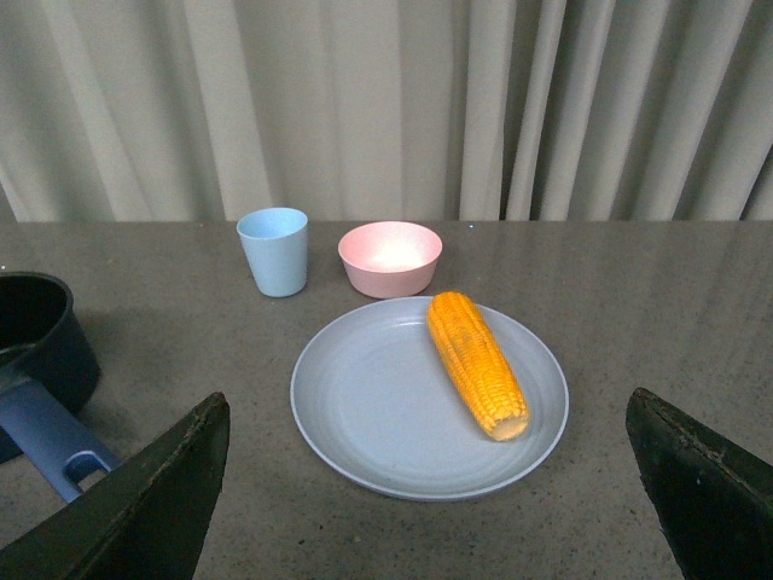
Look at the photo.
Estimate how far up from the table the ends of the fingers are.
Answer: 23.4 cm
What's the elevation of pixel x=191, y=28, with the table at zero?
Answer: 26.2 cm
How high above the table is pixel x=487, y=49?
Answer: 23.5 cm
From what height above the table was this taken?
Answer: 30.8 cm
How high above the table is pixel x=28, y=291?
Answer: 6.4 cm
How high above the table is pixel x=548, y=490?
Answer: 0.0 cm
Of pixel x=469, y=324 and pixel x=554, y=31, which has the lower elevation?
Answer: Pixel x=469, y=324
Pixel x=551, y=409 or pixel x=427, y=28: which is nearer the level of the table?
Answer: Pixel x=551, y=409
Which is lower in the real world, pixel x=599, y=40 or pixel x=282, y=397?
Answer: Pixel x=282, y=397
